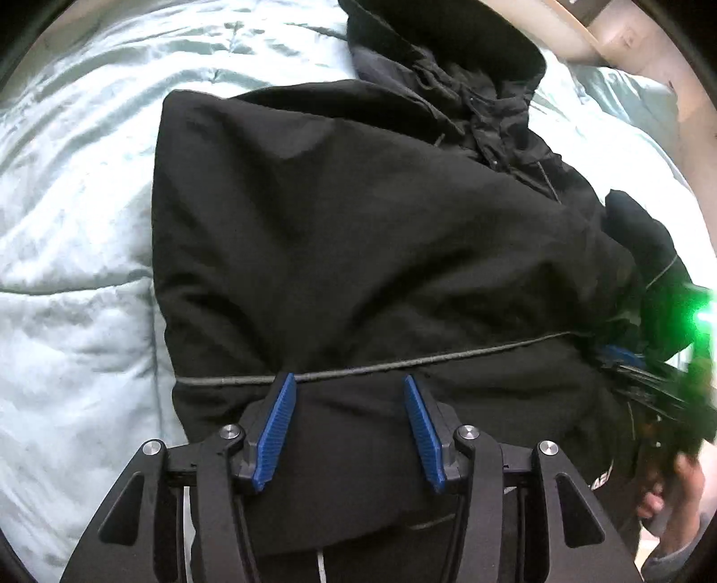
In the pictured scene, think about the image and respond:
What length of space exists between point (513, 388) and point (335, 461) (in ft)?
0.34

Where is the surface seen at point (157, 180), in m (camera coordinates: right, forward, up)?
(-0.095, 0.099, 0.060)

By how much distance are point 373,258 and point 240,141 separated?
3.41 inches

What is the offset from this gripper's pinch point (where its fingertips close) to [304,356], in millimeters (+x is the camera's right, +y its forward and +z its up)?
(-21, -12, 12)

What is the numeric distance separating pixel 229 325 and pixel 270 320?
0.063 feet

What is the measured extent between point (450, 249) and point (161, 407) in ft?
0.57

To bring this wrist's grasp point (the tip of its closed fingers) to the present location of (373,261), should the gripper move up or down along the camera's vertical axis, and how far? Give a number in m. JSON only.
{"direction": "up", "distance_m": 0.054}

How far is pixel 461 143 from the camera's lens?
17.2 cm

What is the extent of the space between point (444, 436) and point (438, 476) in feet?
0.05

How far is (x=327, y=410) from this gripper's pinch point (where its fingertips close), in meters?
0.02

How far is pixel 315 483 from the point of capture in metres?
0.10

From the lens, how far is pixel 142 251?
12.0cm

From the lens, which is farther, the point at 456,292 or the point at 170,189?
the point at 456,292

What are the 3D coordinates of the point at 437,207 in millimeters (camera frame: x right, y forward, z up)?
(42, 127, 48)

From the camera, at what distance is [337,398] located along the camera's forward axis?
0.12 metres

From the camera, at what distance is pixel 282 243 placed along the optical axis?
0.391 ft

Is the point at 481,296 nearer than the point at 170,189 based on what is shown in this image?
No

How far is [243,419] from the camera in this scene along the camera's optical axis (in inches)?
3.14

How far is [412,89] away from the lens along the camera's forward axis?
159mm

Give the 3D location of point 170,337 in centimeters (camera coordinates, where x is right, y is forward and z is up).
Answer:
(-8.5, 10.7, -1.6)

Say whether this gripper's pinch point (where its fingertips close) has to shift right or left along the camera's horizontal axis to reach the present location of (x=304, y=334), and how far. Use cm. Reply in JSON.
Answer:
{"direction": "left", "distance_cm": 2.1}

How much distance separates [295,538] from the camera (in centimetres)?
8.6

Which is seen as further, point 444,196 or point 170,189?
point 444,196

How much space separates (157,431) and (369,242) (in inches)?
5.91

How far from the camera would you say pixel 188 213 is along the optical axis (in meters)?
0.10
